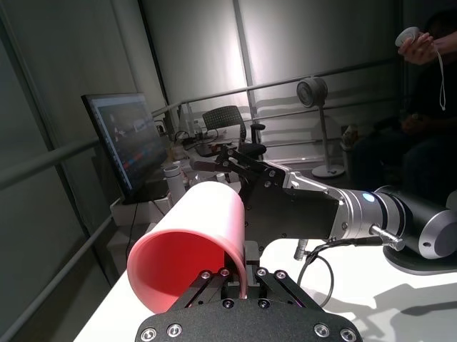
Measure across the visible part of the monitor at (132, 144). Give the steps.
Real span ≈ 34.7 cm
Edges: (111, 95), (147, 176)
Span in the image = sqrt((147 - 111)^2 + (176 - 95)^2) = 89 px
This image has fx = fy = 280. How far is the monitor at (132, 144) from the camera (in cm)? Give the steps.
Depth = focal length * real span / span in the image = 280 * 34.7 / 89 = 109.2 cm
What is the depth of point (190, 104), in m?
3.189
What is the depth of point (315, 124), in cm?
302.4
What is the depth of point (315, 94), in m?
2.377
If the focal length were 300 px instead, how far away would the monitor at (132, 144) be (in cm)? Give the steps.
Depth = focal length * real span / span in the image = 300 * 34.7 / 89 = 117.0 cm
